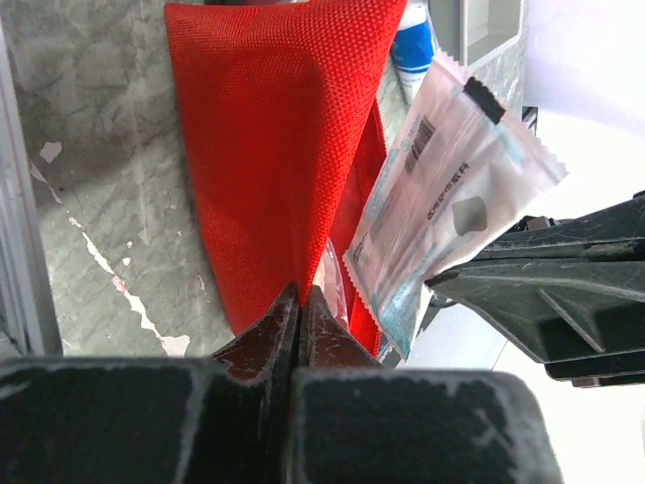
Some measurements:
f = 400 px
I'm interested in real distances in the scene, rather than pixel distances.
Between the point at (471, 343) and the point at (98, 259), the distance is 669 mm.
In this image, the depth of the point at (367, 328) is roughly 189 mm.
Along the camera's viewing axis, the point at (159, 62) is 183 mm out.
Comparing the point at (155, 219) with the point at (253, 134), the object at greater depth is the point at (155, 219).
Between the point at (438, 243) and the point at (471, 343), the one lying at greater depth is the point at (471, 343).
The point at (253, 134) and the point at (367, 328) are 103 mm apart.
